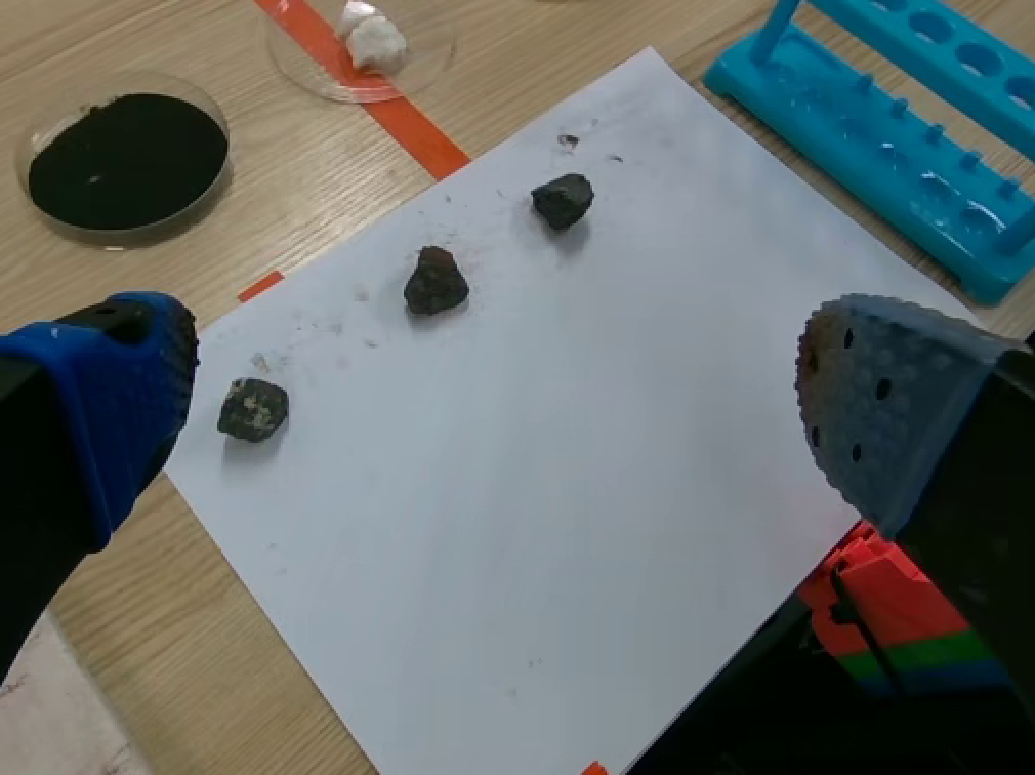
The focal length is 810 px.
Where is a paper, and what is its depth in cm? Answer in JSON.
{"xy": [529, 505], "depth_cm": 28.7}
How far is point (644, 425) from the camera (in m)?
0.306
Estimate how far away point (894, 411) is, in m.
0.093
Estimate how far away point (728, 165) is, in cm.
37.0
